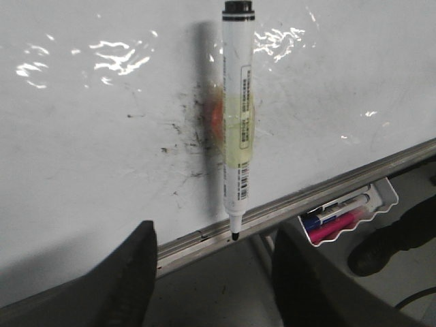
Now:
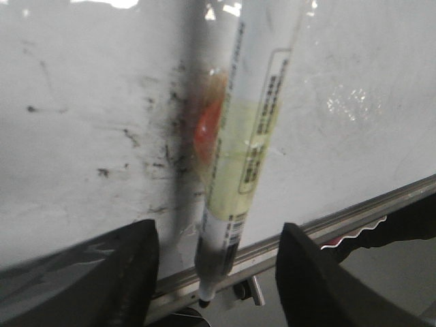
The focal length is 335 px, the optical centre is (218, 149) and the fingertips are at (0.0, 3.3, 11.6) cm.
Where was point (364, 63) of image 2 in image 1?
[314, 67]
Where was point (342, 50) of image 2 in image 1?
[295, 62]
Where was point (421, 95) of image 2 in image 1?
[370, 83]
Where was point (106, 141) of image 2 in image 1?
[164, 131]
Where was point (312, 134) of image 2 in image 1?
[290, 119]
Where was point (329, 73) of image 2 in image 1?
[290, 77]
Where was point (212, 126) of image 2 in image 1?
[220, 114]
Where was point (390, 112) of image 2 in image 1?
[348, 99]
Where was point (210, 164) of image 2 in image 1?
[222, 137]
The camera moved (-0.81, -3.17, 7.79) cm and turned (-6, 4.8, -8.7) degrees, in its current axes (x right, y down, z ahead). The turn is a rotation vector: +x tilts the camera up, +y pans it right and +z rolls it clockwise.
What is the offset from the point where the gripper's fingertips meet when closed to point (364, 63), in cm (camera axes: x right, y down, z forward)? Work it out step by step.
Match in image 1: (314, 67)
Lens distortion: small
Corrected for the turn = (314, 67) rotated by (6, -4.8, 8.7) degrees = (301, 45)
Disparity in x = 301 - 364 = -63 px
Pixels from centre = 301 - 218 = 83 px
Depth = (focal length * move right - pixels from centre * move ahead) / disparity = (335 * (-0.81) - 83 * 7.79) / (-63) = (-271.35 - 646.57) / (-63) = -917.92 / (-63) = 14.6 cm
Right of the camera = (x - centre x) * depth / focal length = (364 - 218) * 14.6 / 335 = 6.4 cm
Down from the camera = (y - centre y) * depth / focal length = (63 - 149) * 14.6 / 335 = -3.7 cm
From the fingertips = (right, down, depth) - fingertips = (6.4, -3.7, 14.6) - (0.0, 3.3, 11.6) = (6.4, -7.0, 3.0) cm
Between the fingers? no
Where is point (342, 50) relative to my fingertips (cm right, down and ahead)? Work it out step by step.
Match in image 1: (295, 62)
Lens distortion: small
Corrected for the turn = (295, 62) rotated by (6, -4.8, 8.7) degrees = (283, 36)
Disparity in x = 283 - 342 = -59 px
Pixels from centre = 283 - 218 = 65 px
Depth = (focal length * move right - pixels from centre * move ahead) / disparity = (335 * (-0.81) - 65 * 7.79) / (-59) = (-271.35 - 506.35) / (-59) = -777.7 / (-59) = 13.2 cm
Right of the camera = (x - centre x) * depth / focal length = (342 - 218) * 13.2 / 335 = 4.9 cm
Down from the camera = (y - centre y) * depth / focal length = (50 - 149) * 13.2 / 335 = -3.9 cm
From the fingertips = (right, down, depth) - fingertips = (4.9, -3.9, 13.2) - (0.0, 3.3, 11.6) = (4.9, -7.2, 1.6) cm
Between the fingers? no
